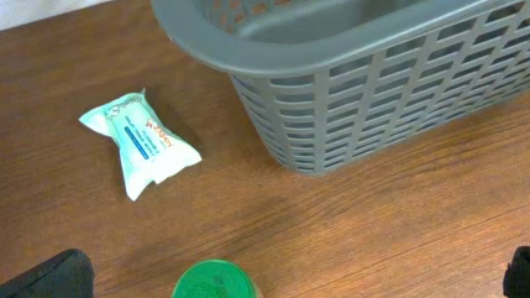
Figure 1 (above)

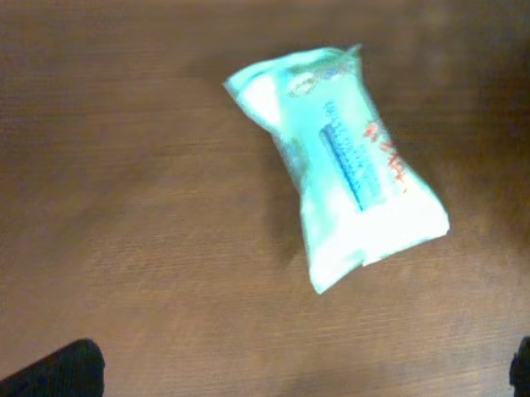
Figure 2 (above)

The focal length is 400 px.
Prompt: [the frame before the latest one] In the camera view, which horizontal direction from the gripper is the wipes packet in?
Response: left

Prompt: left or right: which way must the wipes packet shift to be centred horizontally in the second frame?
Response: left

